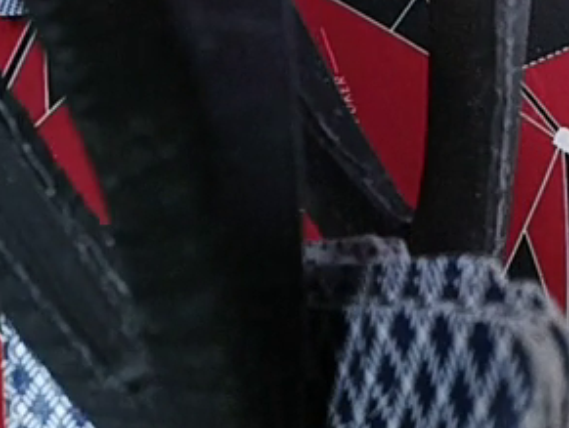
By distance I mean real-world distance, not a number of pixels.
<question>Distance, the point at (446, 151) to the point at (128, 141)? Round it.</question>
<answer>0.05 metres</answer>
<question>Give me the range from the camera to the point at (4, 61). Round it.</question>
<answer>0.29 metres</answer>
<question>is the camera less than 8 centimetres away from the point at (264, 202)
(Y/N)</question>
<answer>Y</answer>
